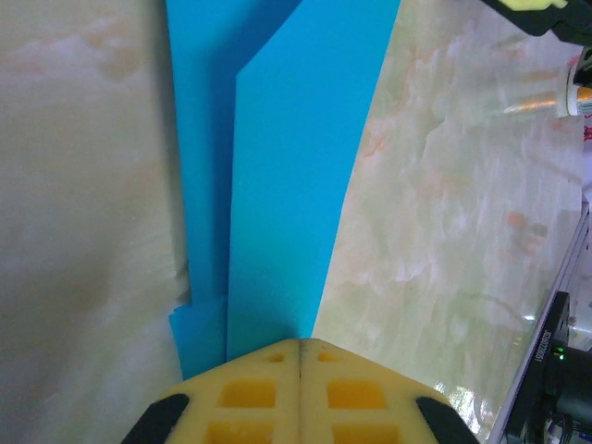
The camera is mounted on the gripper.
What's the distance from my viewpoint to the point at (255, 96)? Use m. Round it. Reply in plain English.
Along the camera's viewing axis, the point at (255, 96) is 0.07 meters out.
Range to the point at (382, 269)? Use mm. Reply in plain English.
The point at (382, 269) sits 129 millimeters from the camera.
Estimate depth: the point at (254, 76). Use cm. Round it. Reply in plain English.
The point at (254, 76) lies at roughly 7 centimeters from the camera.
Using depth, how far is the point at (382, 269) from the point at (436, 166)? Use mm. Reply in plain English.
A straight line from the point at (382, 269) to the point at (436, 166) would be 56 millimeters long.
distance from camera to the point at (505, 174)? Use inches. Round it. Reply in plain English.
The point at (505, 174) has a depth from the camera of 9 inches.
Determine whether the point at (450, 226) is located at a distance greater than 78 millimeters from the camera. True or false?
True
